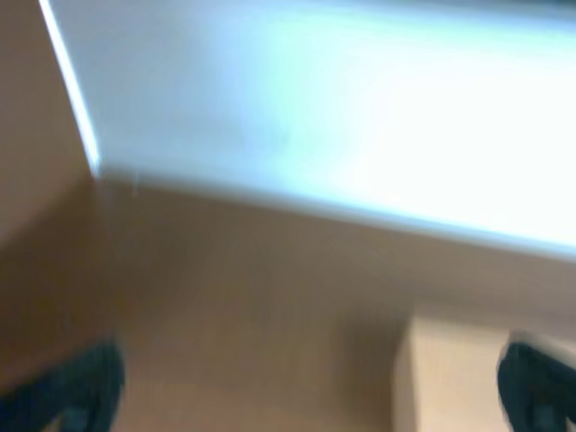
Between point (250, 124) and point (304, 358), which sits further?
point (250, 124)

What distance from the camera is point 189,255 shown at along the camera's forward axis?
0.644m

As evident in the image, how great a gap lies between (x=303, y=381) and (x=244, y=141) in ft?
1.487

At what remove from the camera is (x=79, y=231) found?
0.677 m

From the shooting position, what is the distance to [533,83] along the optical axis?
1.861ft

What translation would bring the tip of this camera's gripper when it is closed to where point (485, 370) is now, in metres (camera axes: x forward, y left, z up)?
(0.294, -0.199, -0.127)

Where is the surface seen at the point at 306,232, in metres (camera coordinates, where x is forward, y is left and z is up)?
(0.696, -0.034, -0.029)

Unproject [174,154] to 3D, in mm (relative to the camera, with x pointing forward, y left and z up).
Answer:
(814, 229, 126)

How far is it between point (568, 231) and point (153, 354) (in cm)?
76.0

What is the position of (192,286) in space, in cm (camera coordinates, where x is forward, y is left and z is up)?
(59.4, 14.1, -10.5)

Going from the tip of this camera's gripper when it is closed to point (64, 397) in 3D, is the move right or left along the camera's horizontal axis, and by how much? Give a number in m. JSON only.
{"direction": "left", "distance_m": 0.049}

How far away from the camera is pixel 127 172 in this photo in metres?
0.813

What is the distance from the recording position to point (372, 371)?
1.624ft

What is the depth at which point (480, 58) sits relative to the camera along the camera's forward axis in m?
0.564

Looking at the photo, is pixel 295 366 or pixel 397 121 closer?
pixel 295 366

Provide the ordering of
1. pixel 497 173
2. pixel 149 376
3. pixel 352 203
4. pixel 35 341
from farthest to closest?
pixel 352 203 > pixel 497 173 > pixel 35 341 > pixel 149 376

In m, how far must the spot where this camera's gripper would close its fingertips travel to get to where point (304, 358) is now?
0.439

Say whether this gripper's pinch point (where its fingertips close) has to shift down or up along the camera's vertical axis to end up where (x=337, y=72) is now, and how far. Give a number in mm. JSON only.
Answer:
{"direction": "up", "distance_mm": 268}

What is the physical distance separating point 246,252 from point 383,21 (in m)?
0.415

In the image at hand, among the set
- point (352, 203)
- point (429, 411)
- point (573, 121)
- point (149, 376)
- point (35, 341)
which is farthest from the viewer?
point (352, 203)

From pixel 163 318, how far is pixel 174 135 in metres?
0.384

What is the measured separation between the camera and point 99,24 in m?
0.675

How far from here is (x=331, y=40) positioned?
600 mm

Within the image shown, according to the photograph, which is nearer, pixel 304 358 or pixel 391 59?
pixel 304 358

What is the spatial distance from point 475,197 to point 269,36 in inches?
18.52

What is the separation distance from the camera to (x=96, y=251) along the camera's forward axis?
64.2 cm

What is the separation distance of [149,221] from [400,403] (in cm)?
50.0
